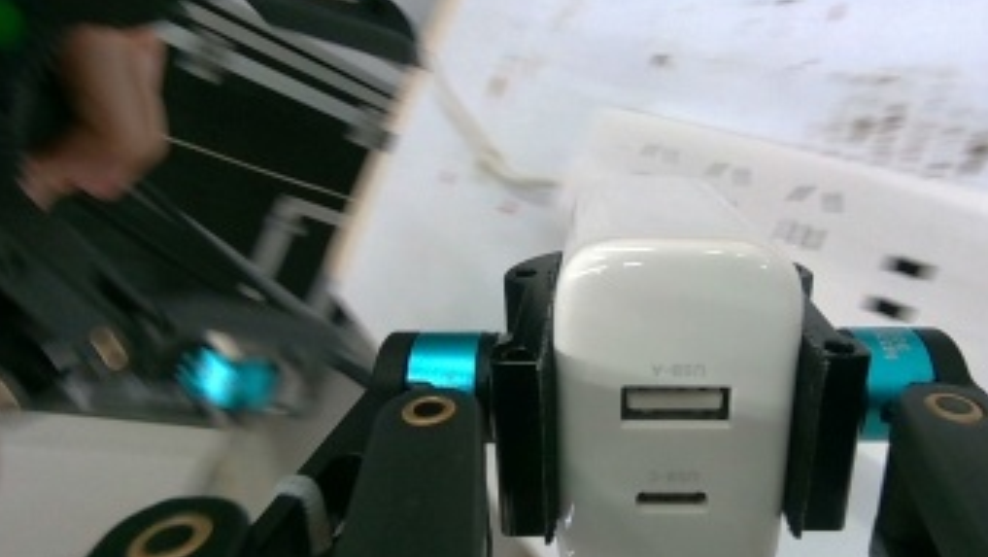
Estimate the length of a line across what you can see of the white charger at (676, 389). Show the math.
Real span ≈ 2.9 cm
Edges: (561, 389), (791, 389)
Apparent span = 791 − 561 = 230 px
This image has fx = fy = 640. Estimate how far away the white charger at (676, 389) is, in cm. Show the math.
Depth = focal length × real span / apparent span = 640 × 2.9 / 230 = 8.1 cm
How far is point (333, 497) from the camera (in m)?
0.072
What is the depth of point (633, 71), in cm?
36.3
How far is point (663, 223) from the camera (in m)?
0.083
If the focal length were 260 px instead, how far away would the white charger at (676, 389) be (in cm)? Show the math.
Depth = focal length × real span / apparent span = 260 × 2.9 / 230 = 3.3 cm
